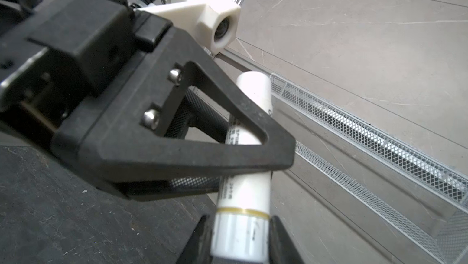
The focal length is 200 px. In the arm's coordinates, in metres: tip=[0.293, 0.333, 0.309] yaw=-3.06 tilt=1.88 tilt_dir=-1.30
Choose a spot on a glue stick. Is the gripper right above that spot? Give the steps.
Glue stick: pixel (243, 200)
Spot straight below the gripper: (238, 224)
Error right in the image ≈ -0.007 m (measured parallel to the ground, though from here the point appears right of the landing spot)
Error up in the image ≈ -0.006 m (measured parallel to the ground, though from here the point appears above the landing spot)
Image right, in the arm's axes = (cos(yaw), sin(yaw)) = (cos(-3.06), sin(-3.06)) = (-0.997, -0.082)
Image up, in the arm's axes = (-sin(yaw), cos(yaw)) = (0.082, -0.997)
Move = error right × image right + error up × image up = -0.007 × (-0.997, -0.082) + (-0.006) × (0.082, -0.997) = (0.006, 0.007) m
Goal = tip + move = (0.293, 0.333) + (0.006, 0.007) = (0.299, 0.340) m
Length of the move = √(0.006² + 0.007²) = 0.009 m
Lined up (within 0.02 m)? 0.009 < 0.02, so yes
